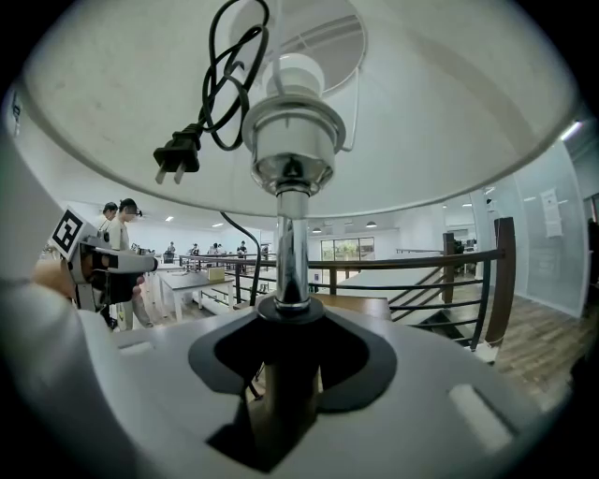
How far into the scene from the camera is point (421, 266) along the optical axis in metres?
0.902

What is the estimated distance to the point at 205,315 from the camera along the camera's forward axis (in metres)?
1.978
